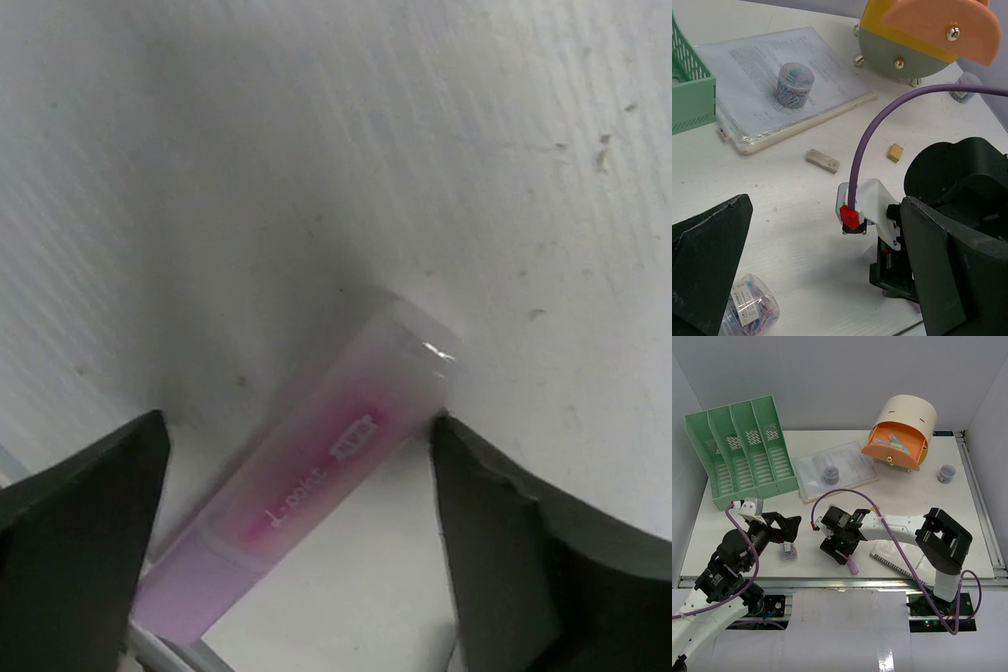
what depth is the surface at 440,640 at
19.0 centimeters.
I want the one farther from the camera, the surface at 29,513 or the surface at 473,395.
The surface at 473,395.
Given the surface at 352,429 and the surface at 110,108, return the one farther from the camera.
The surface at 352,429.
How far are the surface at 440,640 and the pink tube at 293,490 from each other?
8.3 centimeters.
What distance is the pink tube at 293,490 from the camera at?
14.6 centimeters.
